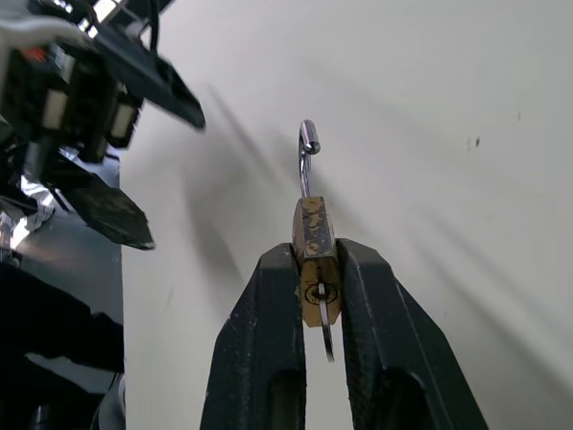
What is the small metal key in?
The bottom of the padlock.

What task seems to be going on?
The robot seems to be unlocking a padlock with a key, using two grippers.

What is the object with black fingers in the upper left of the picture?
It is another robot gripper, with its dark jaws open.

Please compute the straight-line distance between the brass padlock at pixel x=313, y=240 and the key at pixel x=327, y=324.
Approx. 2.2 cm.

